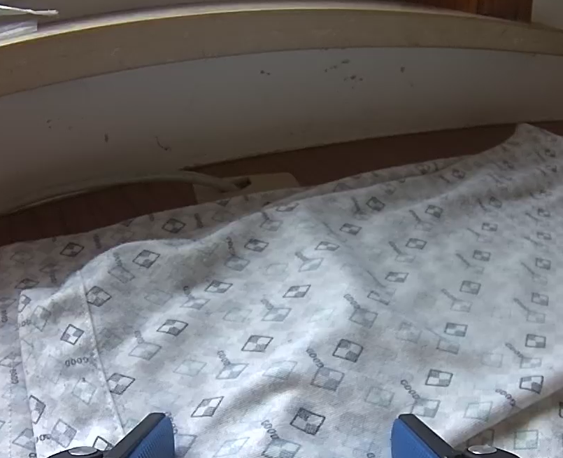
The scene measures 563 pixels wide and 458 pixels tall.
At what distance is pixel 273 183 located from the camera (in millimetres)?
343

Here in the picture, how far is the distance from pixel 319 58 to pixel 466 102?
0.560 ft

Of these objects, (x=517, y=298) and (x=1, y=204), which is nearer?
(x=517, y=298)

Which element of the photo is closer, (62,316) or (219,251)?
(62,316)

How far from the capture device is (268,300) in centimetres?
22.0

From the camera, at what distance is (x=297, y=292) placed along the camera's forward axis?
0.735ft

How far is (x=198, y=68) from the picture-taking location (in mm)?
338

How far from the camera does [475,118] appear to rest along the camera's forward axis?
1.592 ft

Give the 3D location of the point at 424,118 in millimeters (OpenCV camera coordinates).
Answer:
(127, -101, 455)

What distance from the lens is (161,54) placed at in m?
0.29

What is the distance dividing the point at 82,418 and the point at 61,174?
0.20 metres

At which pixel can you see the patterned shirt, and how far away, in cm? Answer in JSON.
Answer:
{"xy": [343, 328], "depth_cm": 20.2}

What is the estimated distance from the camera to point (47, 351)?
0.19 meters

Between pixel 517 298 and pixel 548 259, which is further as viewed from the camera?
pixel 548 259

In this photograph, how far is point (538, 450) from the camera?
152mm

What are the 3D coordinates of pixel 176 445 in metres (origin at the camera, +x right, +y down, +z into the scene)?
(-0.034, 0.067, 0.154)

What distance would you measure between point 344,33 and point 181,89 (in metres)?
0.12

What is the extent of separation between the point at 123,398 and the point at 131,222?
0.440 ft

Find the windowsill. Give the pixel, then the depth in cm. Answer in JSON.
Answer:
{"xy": [203, 34], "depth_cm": 29.6}
